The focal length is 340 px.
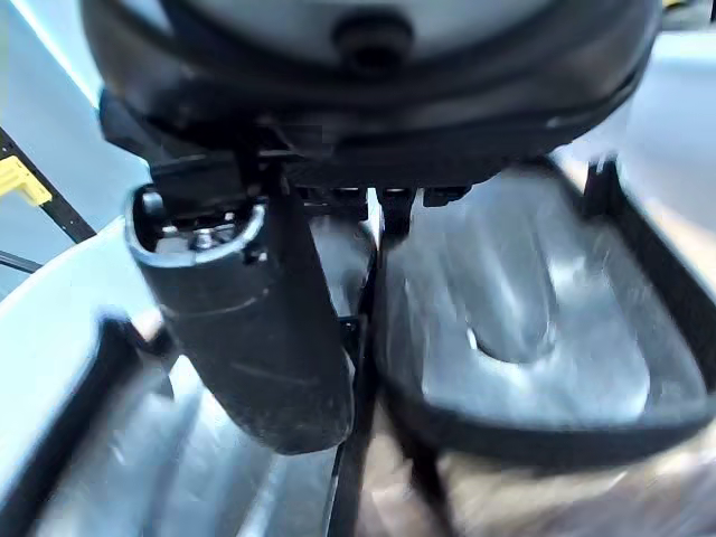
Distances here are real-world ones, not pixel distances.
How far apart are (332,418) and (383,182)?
0.055 m

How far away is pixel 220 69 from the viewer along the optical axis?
0.048 metres

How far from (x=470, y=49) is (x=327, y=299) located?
1.96 inches

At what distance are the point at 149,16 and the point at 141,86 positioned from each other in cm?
1.0

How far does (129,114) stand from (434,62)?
0.048 meters

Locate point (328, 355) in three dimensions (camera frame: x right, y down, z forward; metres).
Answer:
(-0.006, 0.017, 0.074)

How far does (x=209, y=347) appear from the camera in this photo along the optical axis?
65 millimetres

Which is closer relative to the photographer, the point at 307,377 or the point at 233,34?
the point at 233,34

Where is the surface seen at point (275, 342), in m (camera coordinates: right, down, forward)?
(-0.016, 0.012, 0.066)

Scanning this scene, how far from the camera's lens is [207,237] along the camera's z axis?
0.058m

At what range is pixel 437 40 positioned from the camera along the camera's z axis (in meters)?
0.044

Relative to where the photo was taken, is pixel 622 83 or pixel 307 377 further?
pixel 307 377

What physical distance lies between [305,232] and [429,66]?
3.6 centimetres

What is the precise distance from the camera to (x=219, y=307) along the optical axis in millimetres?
60

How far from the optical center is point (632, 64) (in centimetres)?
4.4

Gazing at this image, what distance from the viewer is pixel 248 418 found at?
7.6 cm

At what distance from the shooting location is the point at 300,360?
0.070 metres

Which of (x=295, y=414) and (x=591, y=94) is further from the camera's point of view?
(x=295, y=414)

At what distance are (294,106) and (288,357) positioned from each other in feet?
0.150

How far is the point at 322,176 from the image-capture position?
6.7cm

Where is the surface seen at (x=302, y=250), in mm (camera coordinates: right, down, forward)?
(-11, -6, 67)
